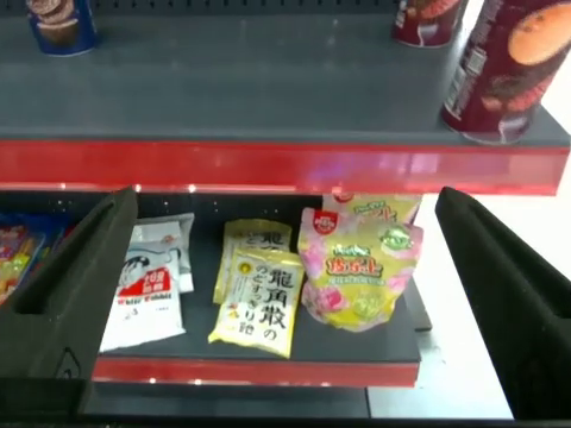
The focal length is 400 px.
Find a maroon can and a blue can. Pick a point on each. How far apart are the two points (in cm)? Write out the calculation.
Maroon can: at (524, 35), depth ≈ 24.7 cm
Blue can: at (61, 21), depth ≈ 40.3 cm
Gap across the image ≈ 37.8 cm
Depth gap = 40.3 - 24.7 = 15.6 cm
Distance = √(gap across the image² + depth gap²) = √(37.8² + 15.6²) = 40.9 cm
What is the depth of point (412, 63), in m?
0.402
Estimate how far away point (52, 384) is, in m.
0.065
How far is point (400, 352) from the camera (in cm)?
62.9
